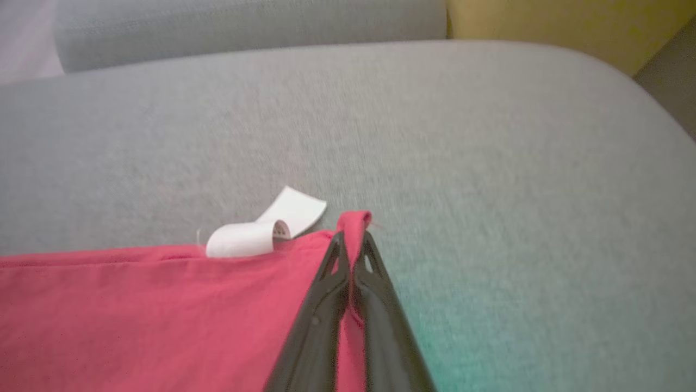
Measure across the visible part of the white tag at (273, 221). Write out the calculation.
True span ≈ 5.4 cm
Edges: (217, 257), (312, 197)
Apparent span = √((312 − 217)² + (257 − 197)²) = 112 px
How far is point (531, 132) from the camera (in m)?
0.179
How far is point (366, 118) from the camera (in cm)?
17.9
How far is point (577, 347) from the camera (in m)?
0.117
